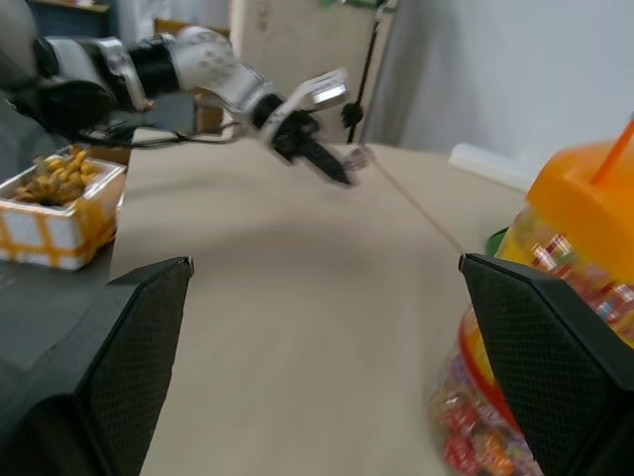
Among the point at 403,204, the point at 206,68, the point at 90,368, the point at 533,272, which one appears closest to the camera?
the point at 90,368

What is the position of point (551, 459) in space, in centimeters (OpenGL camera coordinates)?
(4.2, -3.9, -6.7)

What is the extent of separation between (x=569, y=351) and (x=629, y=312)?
4.88 inches

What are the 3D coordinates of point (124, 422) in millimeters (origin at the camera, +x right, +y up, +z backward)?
(-31, -31, -64)

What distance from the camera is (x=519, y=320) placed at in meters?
0.077

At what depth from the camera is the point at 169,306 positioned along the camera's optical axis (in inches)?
3.36

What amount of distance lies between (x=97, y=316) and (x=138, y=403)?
1.7 centimetres

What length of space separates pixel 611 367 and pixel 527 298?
1.9 cm

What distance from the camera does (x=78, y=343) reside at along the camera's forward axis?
0.200 feet

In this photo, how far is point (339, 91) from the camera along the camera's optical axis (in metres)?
0.404

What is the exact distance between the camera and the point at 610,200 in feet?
0.519

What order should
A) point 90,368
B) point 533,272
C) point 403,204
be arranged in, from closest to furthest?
1. point 90,368
2. point 533,272
3. point 403,204

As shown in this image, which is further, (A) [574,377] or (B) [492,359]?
(B) [492,359]

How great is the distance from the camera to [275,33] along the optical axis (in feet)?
3.148

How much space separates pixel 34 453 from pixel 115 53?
40.0cm

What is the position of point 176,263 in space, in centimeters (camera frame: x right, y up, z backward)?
(-3.3, -0.6, -9.6)

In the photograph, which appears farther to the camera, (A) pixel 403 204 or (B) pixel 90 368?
(A) pixel 403 204

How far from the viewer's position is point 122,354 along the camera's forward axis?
2.52 inches

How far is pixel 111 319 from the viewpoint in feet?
0.215

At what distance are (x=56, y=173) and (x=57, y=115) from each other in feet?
3.351

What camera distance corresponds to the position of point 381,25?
1014 mm

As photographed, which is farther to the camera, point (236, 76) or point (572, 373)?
point (236, 76)
